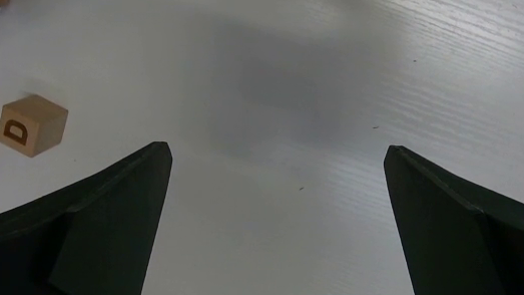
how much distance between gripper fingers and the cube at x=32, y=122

Estimated at 204 millimeters.

